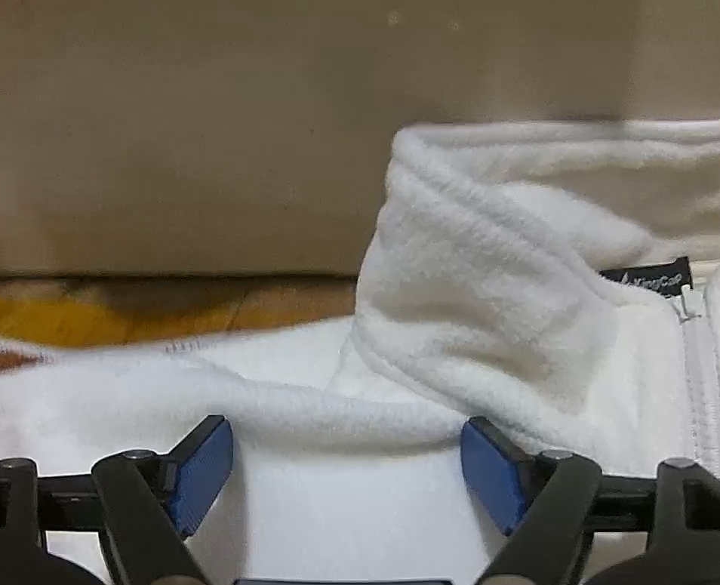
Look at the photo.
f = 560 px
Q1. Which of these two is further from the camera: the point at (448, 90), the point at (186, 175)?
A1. the point at (186, 175)

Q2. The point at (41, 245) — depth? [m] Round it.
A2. about 0.26 m

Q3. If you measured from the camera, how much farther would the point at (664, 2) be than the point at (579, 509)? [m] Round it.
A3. about 0.07 m

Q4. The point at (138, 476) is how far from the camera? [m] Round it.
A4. about 0.09 m

